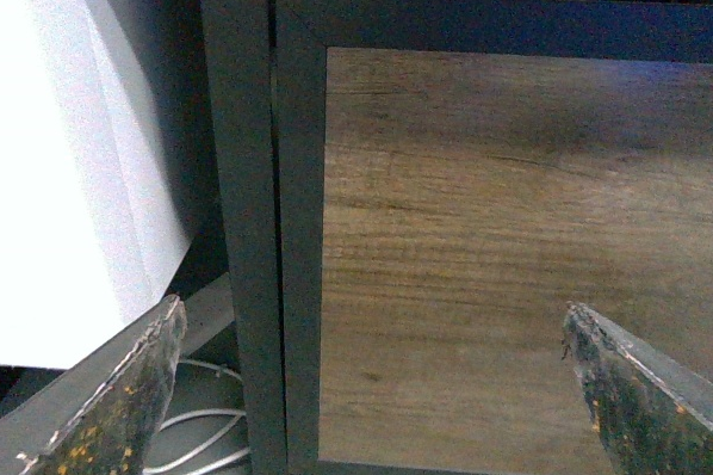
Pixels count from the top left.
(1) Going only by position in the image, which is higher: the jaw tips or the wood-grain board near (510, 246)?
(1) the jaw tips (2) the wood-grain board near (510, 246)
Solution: 2
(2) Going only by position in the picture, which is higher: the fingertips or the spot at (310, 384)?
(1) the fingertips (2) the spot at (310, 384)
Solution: 1
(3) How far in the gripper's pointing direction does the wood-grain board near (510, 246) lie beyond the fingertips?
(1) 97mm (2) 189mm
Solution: 2
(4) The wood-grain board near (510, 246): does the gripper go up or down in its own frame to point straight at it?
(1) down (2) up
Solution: 1
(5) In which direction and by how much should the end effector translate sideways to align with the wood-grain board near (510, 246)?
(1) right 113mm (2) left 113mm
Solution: 1
